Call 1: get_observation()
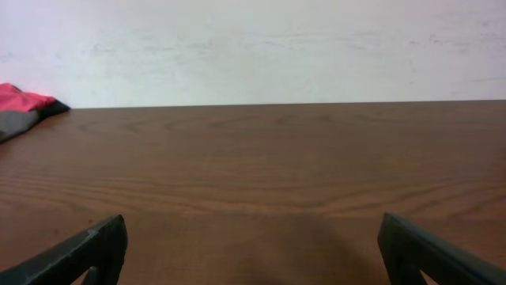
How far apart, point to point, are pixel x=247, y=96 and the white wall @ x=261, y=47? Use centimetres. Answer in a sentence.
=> In the real scene, pixel x=247, y=96 and the white wall @ x=261, y=47 are separated by 11.5 centimeters, point to point.
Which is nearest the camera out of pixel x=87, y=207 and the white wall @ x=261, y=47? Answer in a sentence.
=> From the camera's viewpoint, the closer of pixel x=87, y=207 and the white wall @ x=261, y=47 is pixel x=87, y=207.
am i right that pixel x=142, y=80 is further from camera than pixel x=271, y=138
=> Yes
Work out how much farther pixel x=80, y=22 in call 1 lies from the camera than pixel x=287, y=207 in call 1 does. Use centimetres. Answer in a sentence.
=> The extra depth of pixel x=80, y=22 in call 1 over pixel x=287, y=207 in call 1 is 22.4 centimeters.
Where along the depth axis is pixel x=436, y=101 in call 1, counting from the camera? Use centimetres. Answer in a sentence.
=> The depth of pixel x=436, y=101 in call 1 is 57.8 centimeters.
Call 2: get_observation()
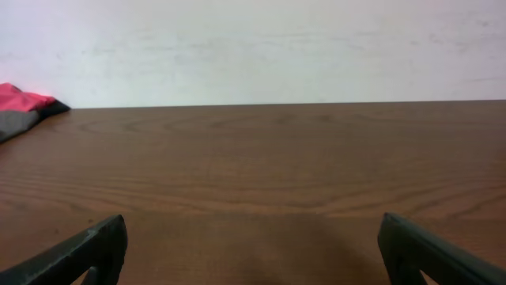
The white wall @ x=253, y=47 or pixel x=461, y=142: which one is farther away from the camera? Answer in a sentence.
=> When the white wall @ x=253, y=47 and pixel x=461, y=142 are compared by camera distance, the farther is the white wall @ x=253, y=47.
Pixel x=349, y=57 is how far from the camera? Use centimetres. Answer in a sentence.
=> The camera sees pixel x=349, y=57 at a depth of 54.7 centimeters.
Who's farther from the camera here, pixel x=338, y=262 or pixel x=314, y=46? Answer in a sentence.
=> In terms of distance to the camera, between pixel x=338, y=262 and pixel x=314, y=46 the larger belongs to pixel x=314, y=46.
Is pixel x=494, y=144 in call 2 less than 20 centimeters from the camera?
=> No
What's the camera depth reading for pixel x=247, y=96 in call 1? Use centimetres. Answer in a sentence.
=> Measured from the camera, pixel x=247, y=96 in call 1 is 61.2 centimeters away.
